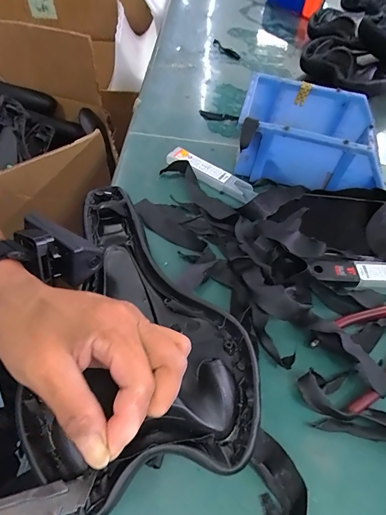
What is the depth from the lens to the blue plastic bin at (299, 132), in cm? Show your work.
Edge pixels: (234, 166), (380, 166)
True size across the view: about 17.2 cm
Apparent size = 380 - 234 = 146 px
Focal length: about 340 px
Depth = focal length * true size / apparent size = 340 * 17.2 / 146 = 40.1 cm
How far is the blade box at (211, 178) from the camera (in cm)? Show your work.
Edge pixels: (169, 153), (253, 198)
True size across the view: about 11.4 cm
Apparent size = sqrt((253 - 169)^2 + (198 - 153)^2) = 95 px
Depth = focal length * true size / apparent size = 340 * 11.4 / 95 = 40.8 cm
